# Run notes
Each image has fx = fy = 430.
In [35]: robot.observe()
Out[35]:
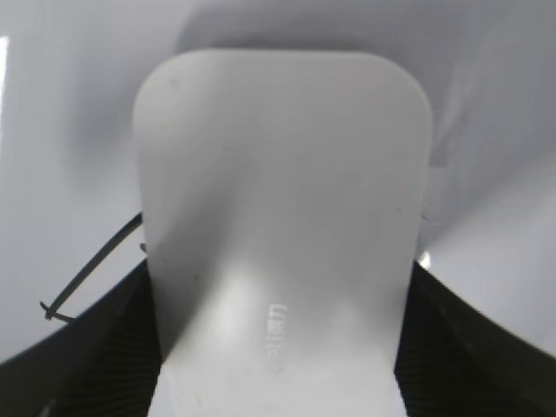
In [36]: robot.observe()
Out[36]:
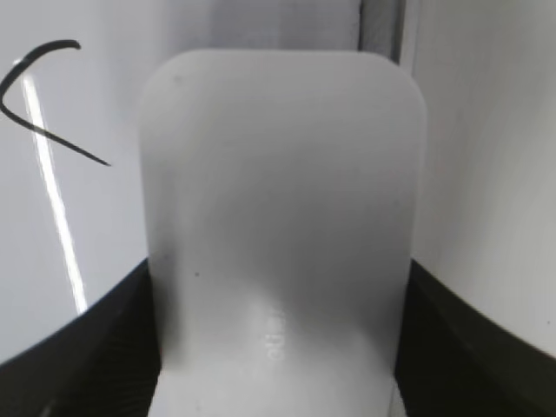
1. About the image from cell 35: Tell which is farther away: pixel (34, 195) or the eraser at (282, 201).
Pixel (34, 195)
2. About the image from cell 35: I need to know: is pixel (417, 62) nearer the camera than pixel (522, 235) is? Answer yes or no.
Yes
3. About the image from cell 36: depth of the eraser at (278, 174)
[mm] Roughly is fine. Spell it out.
Ninety millimetres
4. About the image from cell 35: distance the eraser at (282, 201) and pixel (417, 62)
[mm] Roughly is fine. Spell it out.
Sixty-three millimetres
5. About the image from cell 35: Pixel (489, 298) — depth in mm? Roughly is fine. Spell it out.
One hundred fifty-five millimetres
